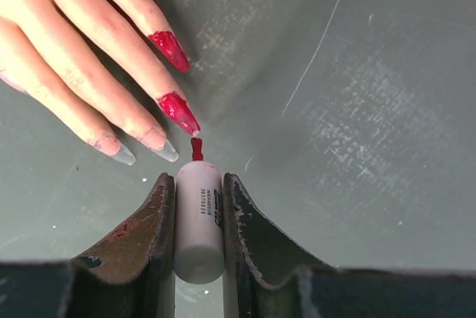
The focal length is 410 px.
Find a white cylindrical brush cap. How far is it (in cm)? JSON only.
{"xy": [198, 234], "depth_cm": 11.3}
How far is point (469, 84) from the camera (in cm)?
17.2
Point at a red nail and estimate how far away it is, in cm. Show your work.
Position in the image: (173, 103)
Edge pixels: (163, 95), (199, 131)
Size in the image = sqrt((199 - 163)^2 + (131 - 95)^2) = 51 px
Actual size: about 2.3 cm
Distance from the camera = focal length * actual size / size in the image = 410 * 2.3 / 51 = 18.5 cm
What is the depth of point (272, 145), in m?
0.195
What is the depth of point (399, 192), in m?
0.192
